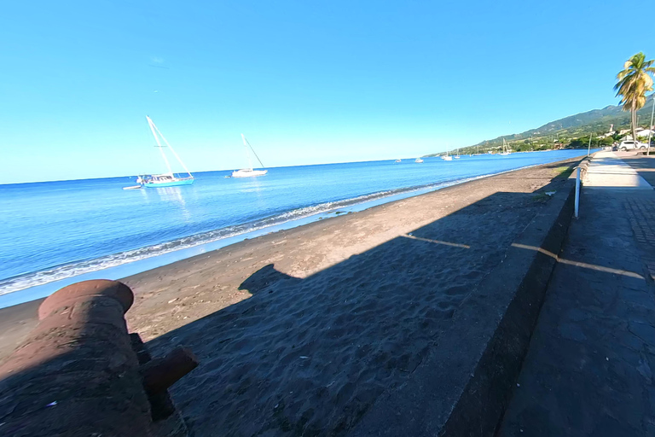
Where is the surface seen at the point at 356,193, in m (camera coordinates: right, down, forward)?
(3.00, -2.57, 24.69)

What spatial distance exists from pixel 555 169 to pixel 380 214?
22491mm

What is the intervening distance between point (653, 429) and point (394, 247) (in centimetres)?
505

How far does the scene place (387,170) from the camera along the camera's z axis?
6662cm

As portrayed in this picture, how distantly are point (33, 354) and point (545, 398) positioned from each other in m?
3.01

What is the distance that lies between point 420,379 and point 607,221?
667 cm

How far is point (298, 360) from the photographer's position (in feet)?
9.61

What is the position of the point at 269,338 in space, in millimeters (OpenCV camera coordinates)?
(-829, 1725, 3482)

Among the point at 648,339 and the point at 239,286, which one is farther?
the point at 239,286

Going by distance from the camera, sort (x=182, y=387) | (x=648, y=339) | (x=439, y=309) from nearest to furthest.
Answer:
1. (x=648, y=339)
2. (x=182, y=387)
3. (x=439, y=309)

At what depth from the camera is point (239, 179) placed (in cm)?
6675

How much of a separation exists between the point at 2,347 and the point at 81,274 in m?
4.65

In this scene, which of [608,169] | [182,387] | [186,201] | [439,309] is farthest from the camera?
[186,201]

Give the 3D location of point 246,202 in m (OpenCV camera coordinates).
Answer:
(-7.52, -1.47, 22.56)

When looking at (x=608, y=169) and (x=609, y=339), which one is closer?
(x=609, y=339)

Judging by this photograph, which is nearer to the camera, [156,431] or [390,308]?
[156,431]

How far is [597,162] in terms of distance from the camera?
19781mm

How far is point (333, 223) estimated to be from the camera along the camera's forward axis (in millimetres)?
11531

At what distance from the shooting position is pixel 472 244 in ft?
19.0

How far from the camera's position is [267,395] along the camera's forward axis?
2.54 meters

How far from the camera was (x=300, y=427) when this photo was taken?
6.99 feet

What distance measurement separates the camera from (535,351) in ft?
6.79

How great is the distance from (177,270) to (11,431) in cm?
788
